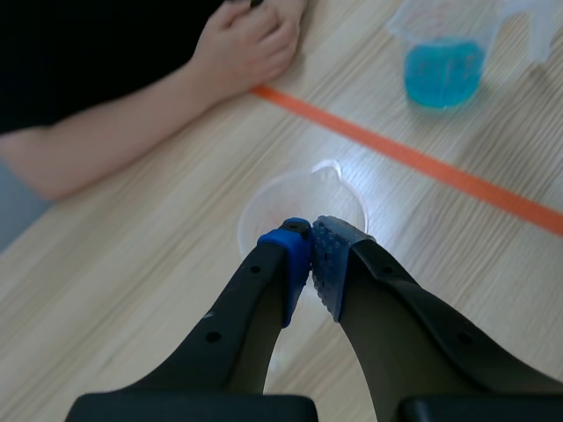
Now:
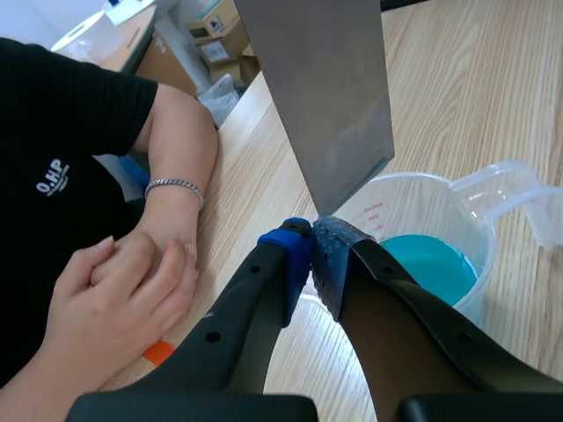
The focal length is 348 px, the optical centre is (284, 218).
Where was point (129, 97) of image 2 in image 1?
out of view
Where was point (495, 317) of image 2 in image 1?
[486, 92]
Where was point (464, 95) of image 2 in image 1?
out of view
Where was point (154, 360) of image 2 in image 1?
[256, 95]
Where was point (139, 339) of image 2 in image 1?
[253, 75]
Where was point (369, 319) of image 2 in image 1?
on the gripper
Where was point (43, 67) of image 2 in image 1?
out of view
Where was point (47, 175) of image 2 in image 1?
out of view
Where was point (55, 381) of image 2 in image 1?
[199, 83]
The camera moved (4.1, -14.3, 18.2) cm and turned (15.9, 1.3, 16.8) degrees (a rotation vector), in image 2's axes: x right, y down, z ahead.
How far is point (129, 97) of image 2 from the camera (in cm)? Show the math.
Match in image 1: out of view, so can't triangulate
Estimated depth: about 47.0 cm
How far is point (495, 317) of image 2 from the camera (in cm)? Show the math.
Match in image 1: (486, 92)
Lens distortion: small
Without the rotation = (486, 92) rotated by (-15.9, -1.3, -16.8) degrees = (433, 147)
Parallax in y = 147 - 317 = -170 px
Pixels from centre = 147 - 218 = -71 px
Depth = (focal length * move down - pixels from centre * move ahead) / parallax = (348 * (-14.3) - (-71) * 18.2) / (-170) = (-4976.4 - (-1292.2)) / (-170) = -3684.2 / (-170) = 21.7 cm
